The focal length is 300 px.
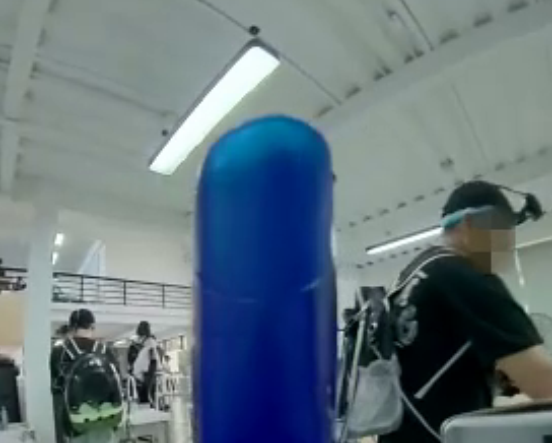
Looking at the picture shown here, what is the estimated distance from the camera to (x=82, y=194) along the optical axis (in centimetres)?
264.9

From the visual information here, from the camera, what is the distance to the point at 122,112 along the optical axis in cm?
204.2

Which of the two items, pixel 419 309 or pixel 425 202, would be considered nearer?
pixel 419 309

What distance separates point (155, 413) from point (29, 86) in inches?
100.35

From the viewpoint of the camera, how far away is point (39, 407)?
64.80 inches

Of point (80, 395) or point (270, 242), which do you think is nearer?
point (270, 242)

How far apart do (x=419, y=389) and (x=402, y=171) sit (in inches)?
108.34

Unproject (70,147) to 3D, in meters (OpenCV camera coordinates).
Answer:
(-1.556, -0.662, 2.191)

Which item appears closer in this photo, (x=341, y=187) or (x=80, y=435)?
(x=80, y=435)

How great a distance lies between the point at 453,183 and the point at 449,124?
3.371 feet

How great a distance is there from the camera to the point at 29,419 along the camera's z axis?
5.075 ft

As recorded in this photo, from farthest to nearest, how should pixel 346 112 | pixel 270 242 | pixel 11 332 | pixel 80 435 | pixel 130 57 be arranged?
pixel 11 332
pixel 346 112
pixel 130 57
pixel 80 435
pixel 270 242

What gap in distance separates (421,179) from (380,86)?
1.50m

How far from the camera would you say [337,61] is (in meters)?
1.91

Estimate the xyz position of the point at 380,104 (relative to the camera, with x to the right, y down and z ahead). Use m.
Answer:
(0.655, -0.768, 1.987)

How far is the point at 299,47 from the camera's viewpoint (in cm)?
180.7

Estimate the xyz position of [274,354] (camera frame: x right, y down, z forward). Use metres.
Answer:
(0.000, 0.024, 0.051)

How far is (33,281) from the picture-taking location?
207.2 cm

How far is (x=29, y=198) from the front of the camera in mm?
2285

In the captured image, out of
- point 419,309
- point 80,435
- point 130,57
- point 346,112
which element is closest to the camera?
point 419,309

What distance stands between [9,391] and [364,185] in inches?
150.88

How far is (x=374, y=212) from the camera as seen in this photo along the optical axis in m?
3.81

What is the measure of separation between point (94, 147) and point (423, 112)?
2.49 metres
